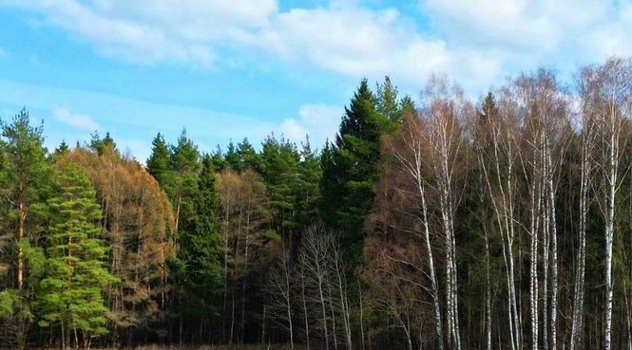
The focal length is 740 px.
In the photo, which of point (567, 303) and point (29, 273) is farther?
point (29, 273)

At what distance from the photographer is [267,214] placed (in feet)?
179

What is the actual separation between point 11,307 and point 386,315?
75.2 feet

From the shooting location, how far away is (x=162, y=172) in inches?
2432

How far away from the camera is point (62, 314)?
149ft

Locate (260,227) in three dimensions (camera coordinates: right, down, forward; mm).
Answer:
(-4126, 3978, 56118)

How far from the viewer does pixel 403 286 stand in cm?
3795

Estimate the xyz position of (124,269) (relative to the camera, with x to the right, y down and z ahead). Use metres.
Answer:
(-12.84, 6.44, 50.46)

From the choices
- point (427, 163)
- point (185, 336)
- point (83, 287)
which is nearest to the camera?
point (427, 163)

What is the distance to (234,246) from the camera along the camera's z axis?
181 feet

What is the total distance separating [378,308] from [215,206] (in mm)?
17665

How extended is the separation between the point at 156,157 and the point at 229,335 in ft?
56.7

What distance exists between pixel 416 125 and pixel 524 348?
16.3 m

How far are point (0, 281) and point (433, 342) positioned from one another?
91.5 ft

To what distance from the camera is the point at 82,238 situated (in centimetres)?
4602

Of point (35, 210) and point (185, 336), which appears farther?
point (185, 336)

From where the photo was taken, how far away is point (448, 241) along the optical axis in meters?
34.1

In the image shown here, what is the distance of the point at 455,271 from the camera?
116ft

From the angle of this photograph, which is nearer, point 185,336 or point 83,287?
point 83,287

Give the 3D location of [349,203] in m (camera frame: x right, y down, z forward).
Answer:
(2.05, 1.76, 45.08)

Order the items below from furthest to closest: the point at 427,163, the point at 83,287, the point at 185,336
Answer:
the point at 185,336, the point at 83,287, the point at 427,163

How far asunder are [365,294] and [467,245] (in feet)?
21.1

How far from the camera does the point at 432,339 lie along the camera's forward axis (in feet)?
134
